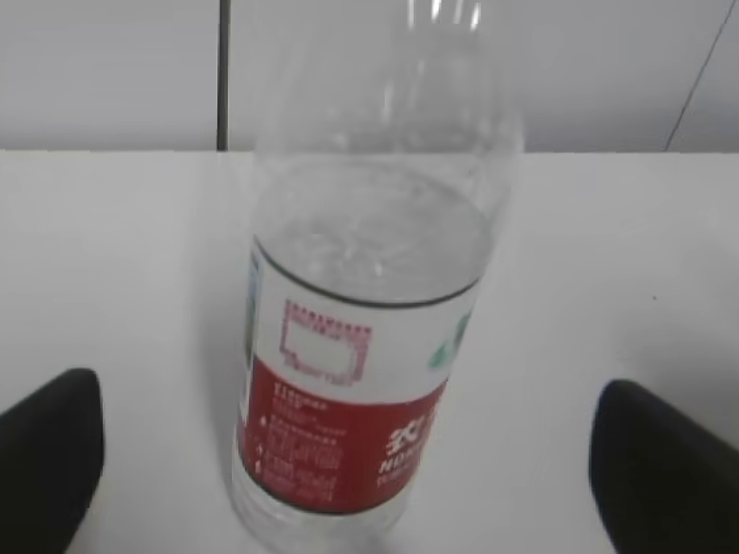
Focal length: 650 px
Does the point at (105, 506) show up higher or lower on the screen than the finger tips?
Lower.
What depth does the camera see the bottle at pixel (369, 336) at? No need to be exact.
Around 15 cm.
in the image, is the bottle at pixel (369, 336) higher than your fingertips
Yes.
